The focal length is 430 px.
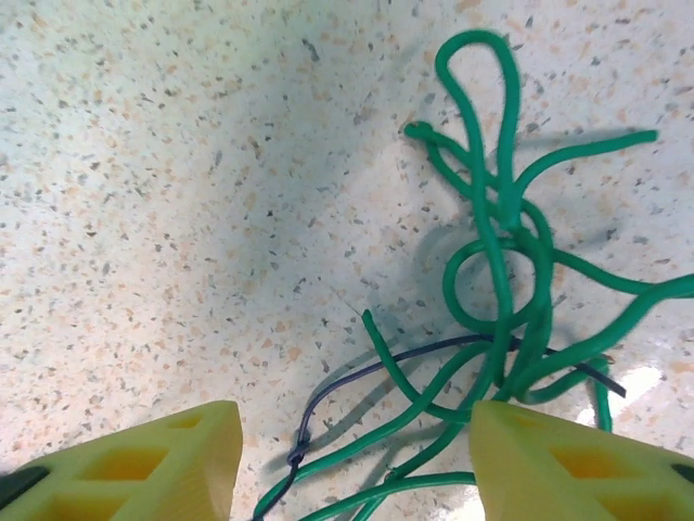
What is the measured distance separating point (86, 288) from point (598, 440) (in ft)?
0.486

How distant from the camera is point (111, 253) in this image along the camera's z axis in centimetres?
13.8

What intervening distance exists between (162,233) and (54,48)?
74mm

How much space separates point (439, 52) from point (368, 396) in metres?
0.097

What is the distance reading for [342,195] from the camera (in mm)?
122

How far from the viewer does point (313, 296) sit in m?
0.124

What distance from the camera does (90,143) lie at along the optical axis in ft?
0.454

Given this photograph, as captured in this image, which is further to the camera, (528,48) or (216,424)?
(528,48)

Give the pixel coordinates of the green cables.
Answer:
(501, 272)

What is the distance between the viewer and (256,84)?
0.414ft

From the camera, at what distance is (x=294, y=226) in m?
0.125

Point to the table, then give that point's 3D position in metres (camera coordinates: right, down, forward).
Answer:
(163, 163), at (-0.058, -0.032, 0.133)

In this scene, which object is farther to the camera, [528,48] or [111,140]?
[111,140]

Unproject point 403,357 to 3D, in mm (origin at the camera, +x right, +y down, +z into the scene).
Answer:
(15, 26, 118)

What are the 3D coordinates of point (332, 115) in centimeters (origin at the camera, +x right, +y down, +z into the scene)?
(-0.5, -4.3, 12.2)

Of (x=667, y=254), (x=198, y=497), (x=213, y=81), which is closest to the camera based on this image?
(x=198, y=497)

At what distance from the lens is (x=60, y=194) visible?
0.463ft

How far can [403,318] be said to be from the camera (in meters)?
0.119

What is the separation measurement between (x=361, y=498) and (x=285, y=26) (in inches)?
5.42
